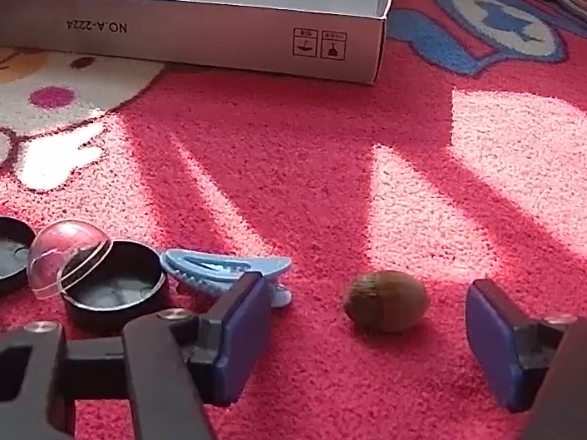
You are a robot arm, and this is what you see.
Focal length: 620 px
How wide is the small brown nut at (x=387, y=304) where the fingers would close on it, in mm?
24 millimeters or so.
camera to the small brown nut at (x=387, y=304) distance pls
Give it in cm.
Close to 17.0 centimeters.
